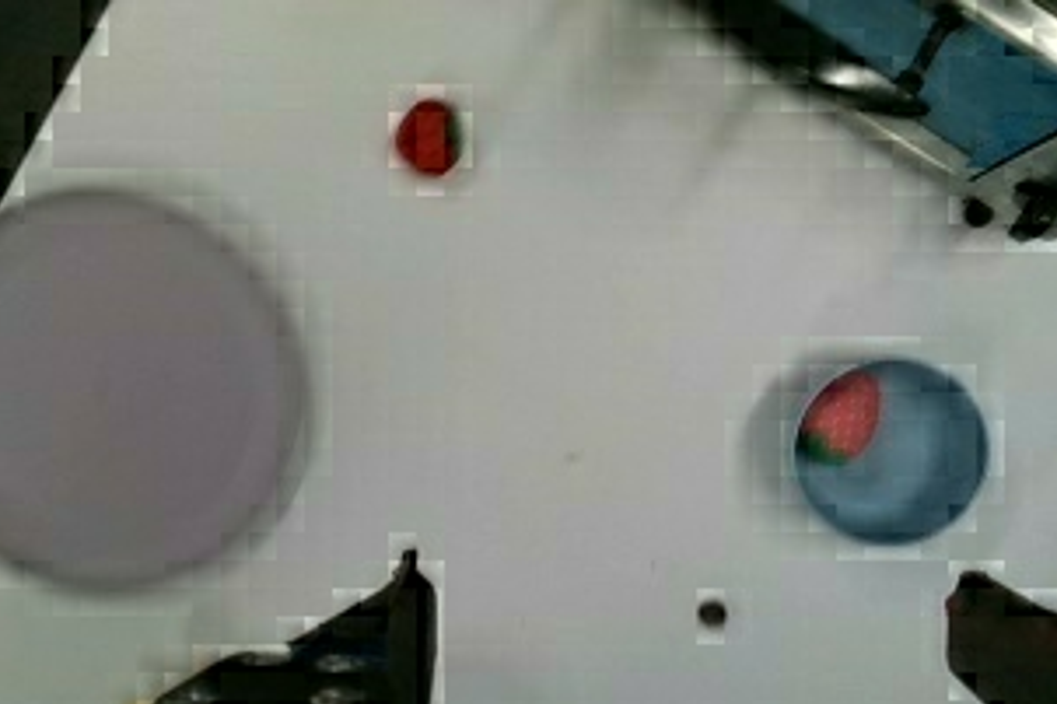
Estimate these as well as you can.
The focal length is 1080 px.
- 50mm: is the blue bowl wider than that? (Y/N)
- Y
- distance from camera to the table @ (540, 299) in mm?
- approx. 589mm
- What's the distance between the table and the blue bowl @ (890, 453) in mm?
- approx. 208mm
